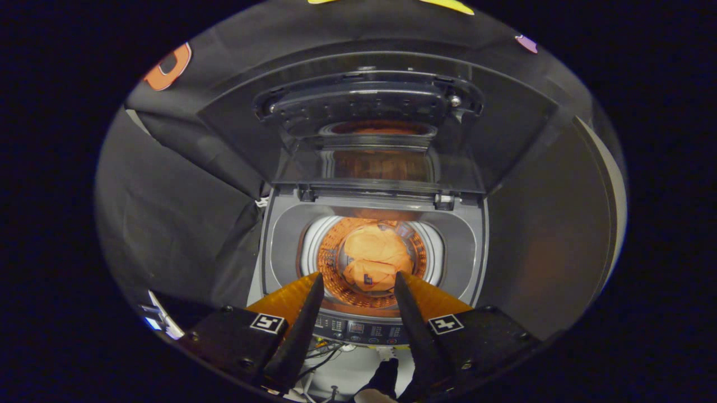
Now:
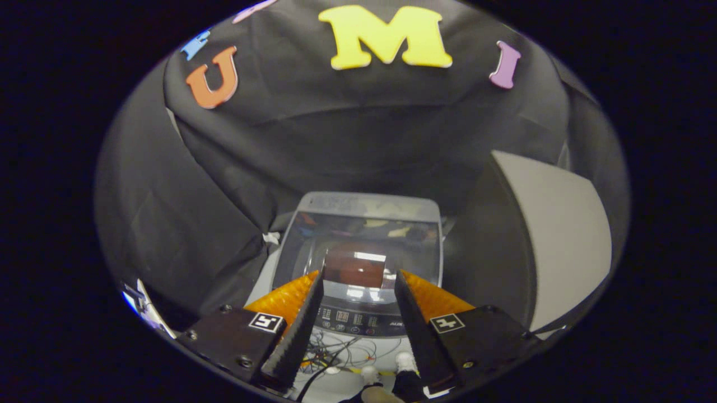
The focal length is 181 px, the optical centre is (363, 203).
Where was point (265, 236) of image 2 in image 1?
[258, 202]
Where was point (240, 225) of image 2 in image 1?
[227, 198]
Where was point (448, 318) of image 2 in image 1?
on the gripper
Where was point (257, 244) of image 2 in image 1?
[251, 213]
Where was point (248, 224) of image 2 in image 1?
[236, 194]
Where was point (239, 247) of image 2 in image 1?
[232, 221]
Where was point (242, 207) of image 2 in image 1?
[226, 178]
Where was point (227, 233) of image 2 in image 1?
[215, 210]
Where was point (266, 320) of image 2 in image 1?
on the gripper
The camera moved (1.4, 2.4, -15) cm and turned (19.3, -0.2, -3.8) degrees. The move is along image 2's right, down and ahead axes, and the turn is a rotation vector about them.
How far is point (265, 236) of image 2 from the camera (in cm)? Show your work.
Match in image 1: (258, 202)
Lens distortion: too large to triangulate
Depth by eye ≈ 110.6 cm
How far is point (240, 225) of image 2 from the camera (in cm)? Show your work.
Match in image 1: (227, 198)
Lens distortion: too large to triangulate
Depth by eye ≈ 89.4 cm
